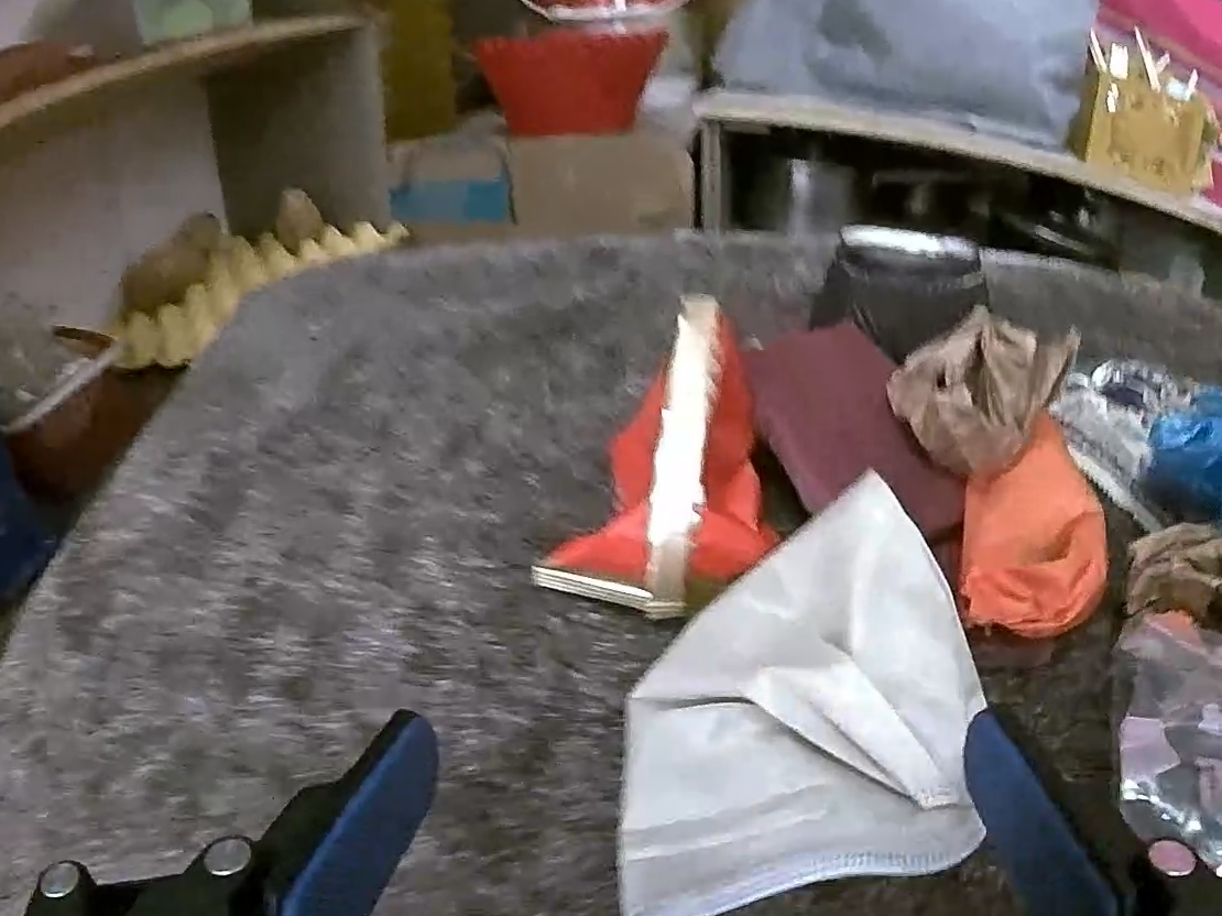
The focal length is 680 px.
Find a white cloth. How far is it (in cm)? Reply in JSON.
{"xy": [795, 699], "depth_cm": 14.1}
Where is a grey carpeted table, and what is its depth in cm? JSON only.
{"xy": [255, 547], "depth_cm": 20.1}
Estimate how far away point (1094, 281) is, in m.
0.414
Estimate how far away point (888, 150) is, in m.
0.799
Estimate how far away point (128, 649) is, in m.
0.163
